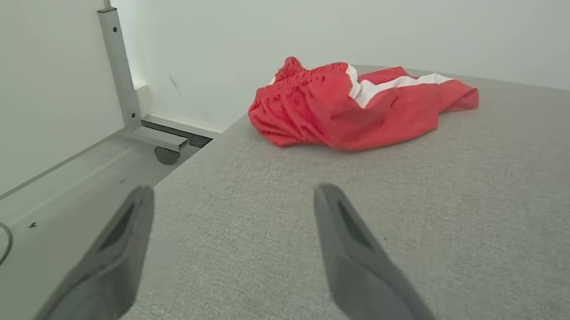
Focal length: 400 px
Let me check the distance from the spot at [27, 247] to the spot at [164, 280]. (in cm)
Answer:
It comes to 79.0 centimetres.
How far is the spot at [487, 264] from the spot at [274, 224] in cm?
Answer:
Estimated: 14.5 centimetres.
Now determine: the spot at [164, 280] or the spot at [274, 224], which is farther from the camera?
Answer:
Farther: the spot at [274, 224]
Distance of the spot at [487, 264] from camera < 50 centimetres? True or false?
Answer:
true
